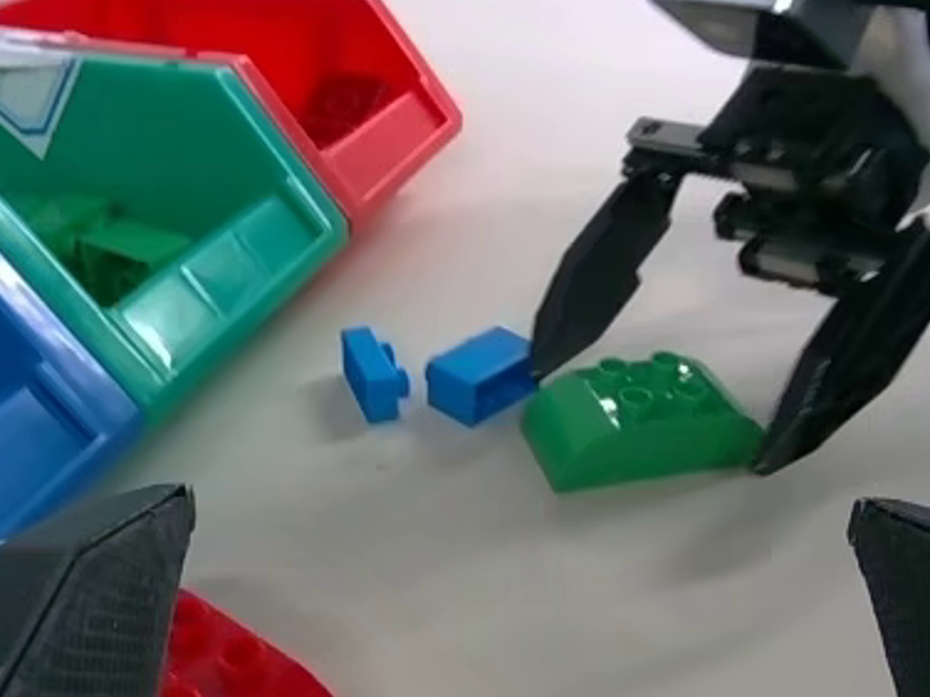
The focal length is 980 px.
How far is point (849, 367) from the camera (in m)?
0.238
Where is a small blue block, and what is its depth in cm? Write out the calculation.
Location: (481, 379)
Edges: (430, 404), (527, 355)
Span in pixels = sqrt((527 - 430)^2 + (404 - 355)^2) = 109 px
Actual span ≈ 3.0 cm
Depth = focal length * actual span / span in pixels = 980 * 3.0 / 109 = 27.0 cm
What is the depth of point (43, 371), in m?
0.199
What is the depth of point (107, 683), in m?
0.076
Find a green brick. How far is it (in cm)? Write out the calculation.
Location: (617, 421)
Edges: (526, 434), (736, 403)
Span in pixels = sqrt((736 - 526)^2 + (434 - 403)^2) = 212 px
Actual span ≈ 5.3 cm
Depth = focal length * actual span / span in pixels = 980 * 5.3 / 212 = 24.5 cm
